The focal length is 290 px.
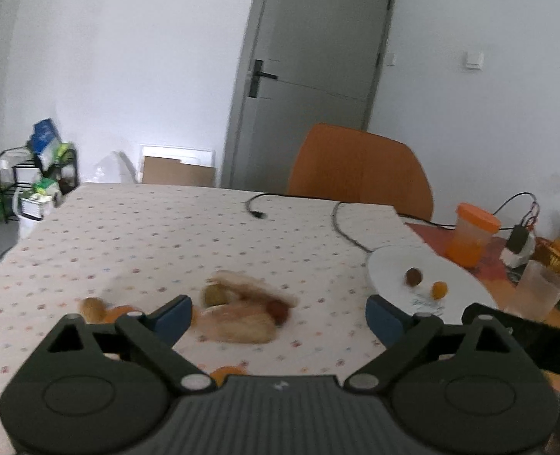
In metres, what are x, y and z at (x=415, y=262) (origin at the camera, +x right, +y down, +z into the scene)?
(0.206, 0.052, 0.402)

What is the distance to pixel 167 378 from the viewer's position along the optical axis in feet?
0.198

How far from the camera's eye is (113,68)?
131.2cm

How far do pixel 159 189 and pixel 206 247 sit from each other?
223mm

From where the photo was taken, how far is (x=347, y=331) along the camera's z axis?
0.938 feet

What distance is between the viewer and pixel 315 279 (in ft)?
1.179

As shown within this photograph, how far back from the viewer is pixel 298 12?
135.9 cm

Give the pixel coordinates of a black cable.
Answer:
(336, 223)

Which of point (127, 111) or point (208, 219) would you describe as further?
point (127, 111)

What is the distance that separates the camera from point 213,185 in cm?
176.5

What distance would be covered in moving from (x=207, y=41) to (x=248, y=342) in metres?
1.677

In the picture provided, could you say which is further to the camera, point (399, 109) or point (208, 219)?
point (399, 109)

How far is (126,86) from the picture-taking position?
1.386 m

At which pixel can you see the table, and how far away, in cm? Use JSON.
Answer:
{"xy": [168, 243], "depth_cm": 37.2}

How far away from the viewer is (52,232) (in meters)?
0.324

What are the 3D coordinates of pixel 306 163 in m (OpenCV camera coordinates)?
(0.070, -0.169, 0.743)

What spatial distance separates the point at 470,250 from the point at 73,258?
26.07 inches

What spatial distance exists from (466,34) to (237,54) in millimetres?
1239

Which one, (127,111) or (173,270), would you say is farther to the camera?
(127,111)
